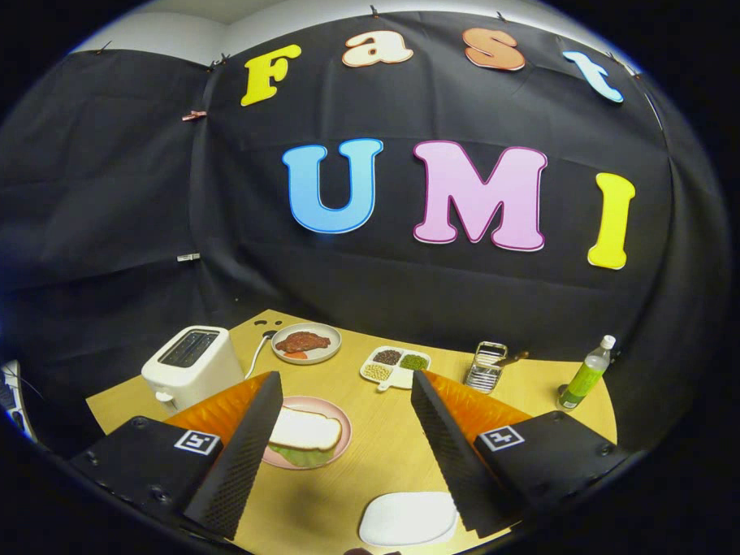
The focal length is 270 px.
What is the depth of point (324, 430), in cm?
39.0
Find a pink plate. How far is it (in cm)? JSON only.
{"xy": [307, 403], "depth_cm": 46.5}
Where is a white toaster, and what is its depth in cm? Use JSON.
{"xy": [192, 369], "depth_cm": 36.9}
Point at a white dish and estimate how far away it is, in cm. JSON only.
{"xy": [318, 354], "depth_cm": 69.3}
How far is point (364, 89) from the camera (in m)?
0.62
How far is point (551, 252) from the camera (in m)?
0.54
